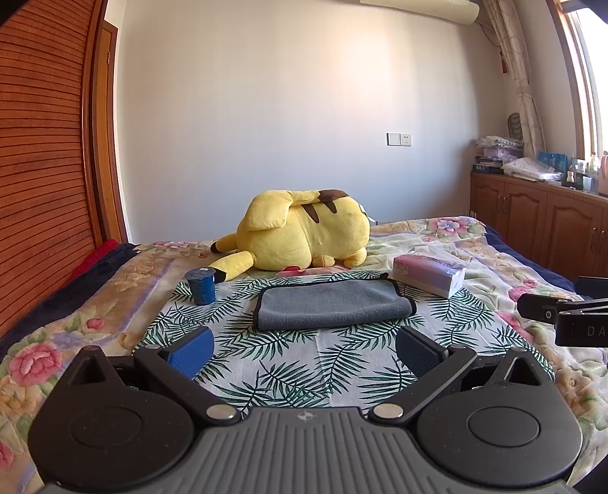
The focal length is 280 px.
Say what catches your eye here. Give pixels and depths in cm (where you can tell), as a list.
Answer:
- blue cup [200, 286]: 55.9 cm
- wooden wardrobe [42, 152]
- palm-leaf cloth [266, 361]: 40.5 cm
- tissue pack [429, 276]: 57.2 cm
- yellow plush toy [304, 232]: 78.4 cm

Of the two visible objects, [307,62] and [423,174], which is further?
[423,174]

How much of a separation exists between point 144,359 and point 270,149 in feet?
5.737

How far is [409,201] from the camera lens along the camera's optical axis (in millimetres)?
1816

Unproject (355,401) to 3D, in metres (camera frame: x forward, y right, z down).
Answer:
(0.318, 0.060, 0.172)

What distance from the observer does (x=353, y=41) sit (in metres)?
1.411

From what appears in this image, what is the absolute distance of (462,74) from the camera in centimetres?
148.5

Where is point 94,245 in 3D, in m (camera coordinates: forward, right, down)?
(0.768, -0.729, -0.060)

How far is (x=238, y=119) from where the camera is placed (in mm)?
1571

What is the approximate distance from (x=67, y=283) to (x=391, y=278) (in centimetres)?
88.8

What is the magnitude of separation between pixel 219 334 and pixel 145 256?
55.8 centimetres

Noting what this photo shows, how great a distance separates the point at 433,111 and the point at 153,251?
73.15 inches

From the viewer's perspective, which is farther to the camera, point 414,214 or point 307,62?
point 414,214

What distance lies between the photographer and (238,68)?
1.443 meters

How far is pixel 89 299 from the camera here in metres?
0.543

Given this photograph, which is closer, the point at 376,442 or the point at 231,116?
the point at 376,442

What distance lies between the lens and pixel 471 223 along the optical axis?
3.445 ft

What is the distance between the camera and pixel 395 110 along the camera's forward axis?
1.596 m
